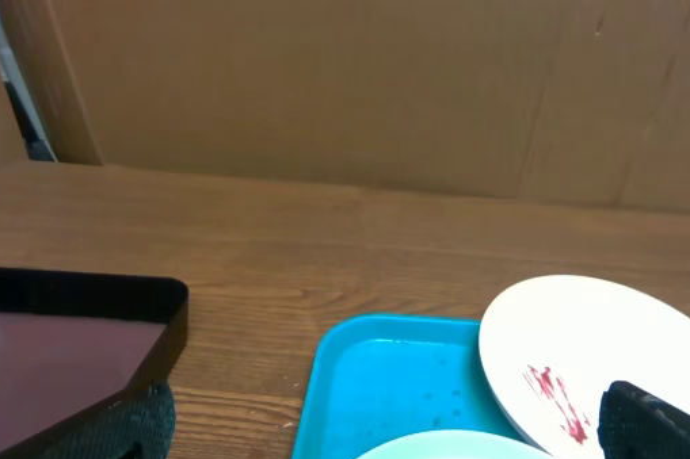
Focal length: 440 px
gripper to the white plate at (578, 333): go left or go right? Right, as far as I can tell.
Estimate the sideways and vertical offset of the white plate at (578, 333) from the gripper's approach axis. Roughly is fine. It's 15 cm to the right and 15 cm down.
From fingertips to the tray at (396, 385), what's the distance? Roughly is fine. Looks like 22 cm.
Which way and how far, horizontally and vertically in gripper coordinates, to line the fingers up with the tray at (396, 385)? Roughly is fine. Aligning the claw with the tray at (396, 385) in the gripper's frame takes 1 cm to the right and 15 cm down.
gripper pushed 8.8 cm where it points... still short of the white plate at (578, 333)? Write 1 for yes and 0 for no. 1
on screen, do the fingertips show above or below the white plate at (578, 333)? In the image, the fingertips are below the white plate at (578, 333).
